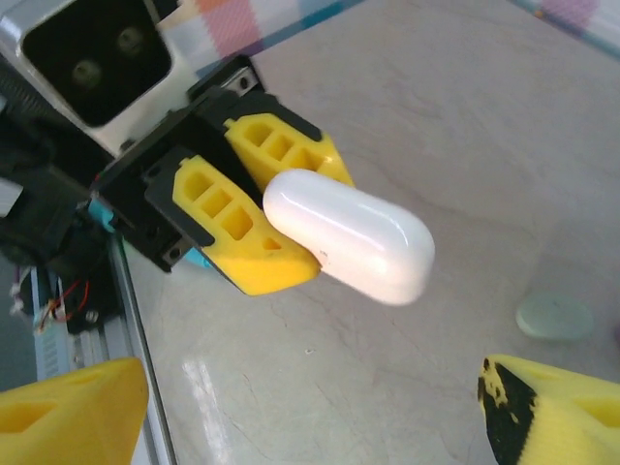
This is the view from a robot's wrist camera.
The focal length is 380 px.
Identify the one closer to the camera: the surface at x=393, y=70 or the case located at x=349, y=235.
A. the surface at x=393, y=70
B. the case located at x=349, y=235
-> B
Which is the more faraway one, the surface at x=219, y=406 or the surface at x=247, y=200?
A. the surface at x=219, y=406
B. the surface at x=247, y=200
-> A
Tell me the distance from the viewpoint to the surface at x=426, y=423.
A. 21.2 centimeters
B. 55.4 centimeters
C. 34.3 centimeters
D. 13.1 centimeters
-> C
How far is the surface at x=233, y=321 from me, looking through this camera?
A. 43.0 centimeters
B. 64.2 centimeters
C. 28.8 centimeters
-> A
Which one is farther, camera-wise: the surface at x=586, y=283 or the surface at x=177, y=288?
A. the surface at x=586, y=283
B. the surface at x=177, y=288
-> B
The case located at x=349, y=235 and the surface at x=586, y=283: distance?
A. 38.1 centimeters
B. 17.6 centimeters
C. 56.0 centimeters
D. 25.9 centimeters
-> A
